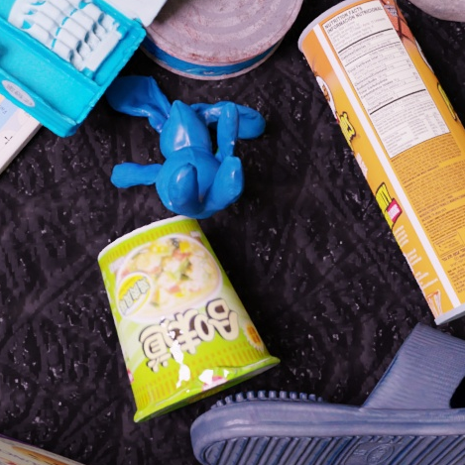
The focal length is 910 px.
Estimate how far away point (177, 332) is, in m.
0.534
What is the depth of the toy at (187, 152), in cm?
59.0
